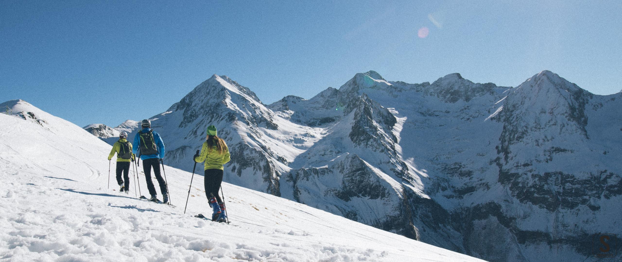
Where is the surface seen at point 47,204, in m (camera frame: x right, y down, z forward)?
(-6.36, 1.76, 7.68)

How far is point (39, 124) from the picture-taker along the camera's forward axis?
892 inches

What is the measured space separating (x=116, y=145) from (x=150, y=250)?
33.4ft

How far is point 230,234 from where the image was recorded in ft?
22.8

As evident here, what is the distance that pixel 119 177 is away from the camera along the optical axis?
42.5 ft

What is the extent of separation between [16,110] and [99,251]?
42.6 metres

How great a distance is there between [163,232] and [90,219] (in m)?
1.87

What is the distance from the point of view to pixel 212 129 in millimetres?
9844

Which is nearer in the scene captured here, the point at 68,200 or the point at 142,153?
the point at 68,200

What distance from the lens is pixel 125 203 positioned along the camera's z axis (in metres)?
9.55

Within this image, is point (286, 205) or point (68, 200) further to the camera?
point (286, 205)

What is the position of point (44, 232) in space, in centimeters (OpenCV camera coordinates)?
(-440, 168, 525)

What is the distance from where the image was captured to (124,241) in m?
5.32

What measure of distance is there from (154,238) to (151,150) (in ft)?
21.2

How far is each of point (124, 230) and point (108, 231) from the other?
0.32 metres

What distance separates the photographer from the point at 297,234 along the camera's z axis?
8.72 metres

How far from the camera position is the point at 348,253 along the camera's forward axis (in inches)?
253

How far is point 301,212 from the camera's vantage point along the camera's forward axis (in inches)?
693

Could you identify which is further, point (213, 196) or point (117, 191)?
point (117, 191)

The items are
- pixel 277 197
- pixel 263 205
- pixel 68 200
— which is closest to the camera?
pixel 68 200

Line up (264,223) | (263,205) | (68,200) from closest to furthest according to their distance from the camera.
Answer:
(68,200), (264,223), (263,205)

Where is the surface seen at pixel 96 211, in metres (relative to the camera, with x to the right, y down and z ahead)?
(-5.06, 1.90, 7.51)

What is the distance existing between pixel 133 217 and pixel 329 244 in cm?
450
